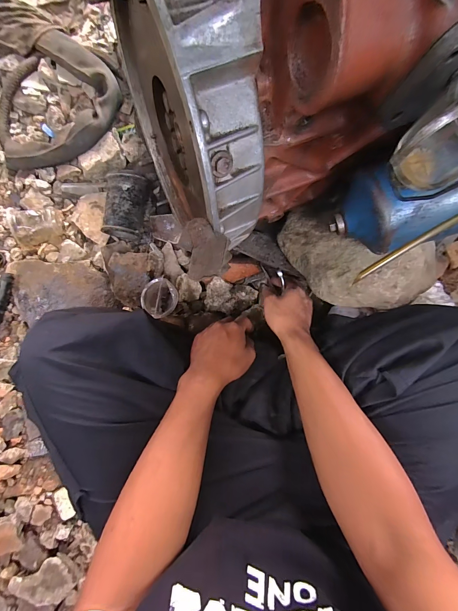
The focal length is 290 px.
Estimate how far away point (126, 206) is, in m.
0.56
